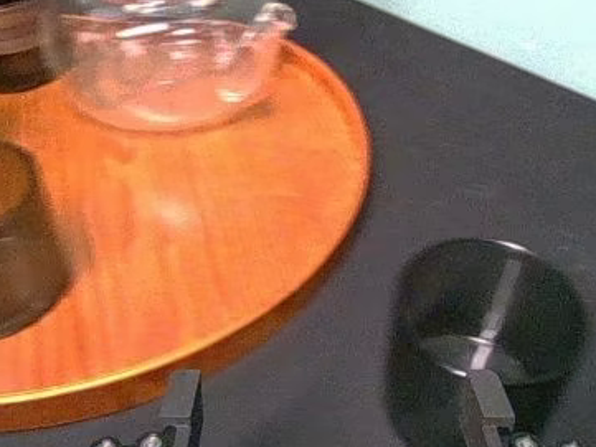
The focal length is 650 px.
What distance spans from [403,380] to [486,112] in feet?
0.771

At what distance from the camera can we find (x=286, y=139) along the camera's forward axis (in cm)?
37.9

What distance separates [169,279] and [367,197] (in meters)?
0.114

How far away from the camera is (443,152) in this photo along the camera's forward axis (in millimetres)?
376

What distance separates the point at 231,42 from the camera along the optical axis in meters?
0.349

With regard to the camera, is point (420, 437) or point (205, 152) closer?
point (420, 437)

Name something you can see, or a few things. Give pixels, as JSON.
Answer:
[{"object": "glass", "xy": [489, 335]}]

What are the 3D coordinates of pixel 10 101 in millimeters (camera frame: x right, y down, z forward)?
(-182, -78, 410)

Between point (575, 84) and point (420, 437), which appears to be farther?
point (575, 84)

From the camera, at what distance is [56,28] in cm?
36.3

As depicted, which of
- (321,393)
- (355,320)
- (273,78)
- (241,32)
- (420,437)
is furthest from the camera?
(273,78)

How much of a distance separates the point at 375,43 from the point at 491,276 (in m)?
0.273

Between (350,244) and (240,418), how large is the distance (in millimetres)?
105

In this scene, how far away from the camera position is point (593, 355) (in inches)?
10.70

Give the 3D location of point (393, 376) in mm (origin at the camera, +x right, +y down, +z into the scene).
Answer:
(35, 55, 236)

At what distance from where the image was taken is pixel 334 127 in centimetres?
38.7

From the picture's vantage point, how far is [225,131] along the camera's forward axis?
38.6cm

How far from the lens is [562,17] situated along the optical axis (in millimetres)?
422
